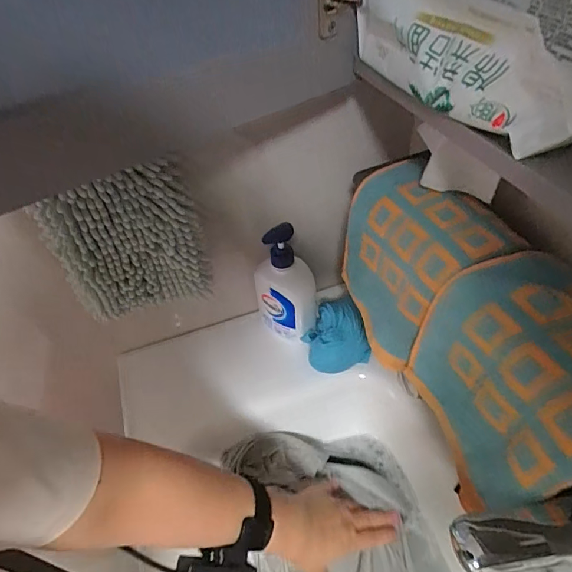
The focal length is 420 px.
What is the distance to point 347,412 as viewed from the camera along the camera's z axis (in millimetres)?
605

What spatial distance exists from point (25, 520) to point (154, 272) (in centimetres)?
29.1

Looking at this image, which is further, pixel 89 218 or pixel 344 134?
pixel 344 134

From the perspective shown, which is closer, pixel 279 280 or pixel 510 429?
pixel 510 429

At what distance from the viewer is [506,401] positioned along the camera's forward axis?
1.021 ft

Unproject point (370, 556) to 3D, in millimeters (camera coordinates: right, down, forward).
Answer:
(99, 319, 496)

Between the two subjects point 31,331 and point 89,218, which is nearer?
point 89,218

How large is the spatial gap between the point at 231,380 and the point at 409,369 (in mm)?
290

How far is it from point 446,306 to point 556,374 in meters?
0.098

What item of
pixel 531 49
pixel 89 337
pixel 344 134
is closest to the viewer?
pixel 531 49

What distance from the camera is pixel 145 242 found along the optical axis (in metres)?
0.461

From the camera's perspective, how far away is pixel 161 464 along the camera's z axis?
32.9 centimetres

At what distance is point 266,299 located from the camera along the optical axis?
585 mm

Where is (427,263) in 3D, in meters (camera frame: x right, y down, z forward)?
(0.127, -0.020, 0.378)

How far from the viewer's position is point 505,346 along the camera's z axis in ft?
1.017

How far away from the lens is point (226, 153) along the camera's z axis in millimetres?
510

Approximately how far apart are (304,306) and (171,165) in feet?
0.828

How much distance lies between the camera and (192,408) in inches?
24.18

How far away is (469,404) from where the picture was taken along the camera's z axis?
1.158ft

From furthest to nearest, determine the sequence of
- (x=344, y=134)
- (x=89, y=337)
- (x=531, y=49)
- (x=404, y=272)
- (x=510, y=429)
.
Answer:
(x=89, y=337), (x=344, y=134), (x=404, y=272), (x=510, y=429), (x=531, y=49)

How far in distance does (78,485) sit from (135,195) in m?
0.268

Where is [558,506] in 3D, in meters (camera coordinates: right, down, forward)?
(0.190, 0.155, 0.295)

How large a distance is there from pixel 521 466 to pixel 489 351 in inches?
3.22
